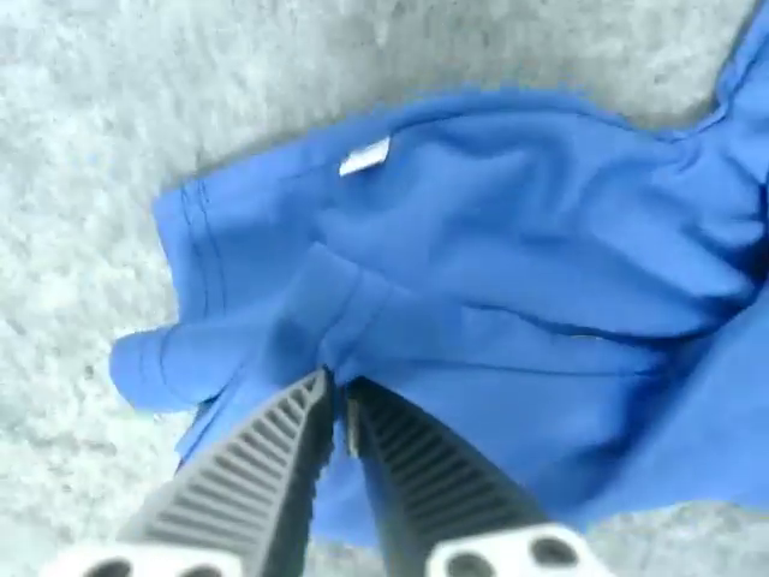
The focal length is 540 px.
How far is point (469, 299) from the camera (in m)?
0.165
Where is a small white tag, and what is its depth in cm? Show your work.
Pixel: (367, 156)
Edge pixels: (339, 168), (388, 148)
Apparent size = √((388 − 339)² + (168 − 148)²) = 53 px
Physical size ≈ 1.6 cm
Distance = focal length × physical size / apparent size = 540 × 1.6 / 53 = 16.3 cm
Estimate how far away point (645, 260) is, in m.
0.162
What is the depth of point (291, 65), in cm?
17.2
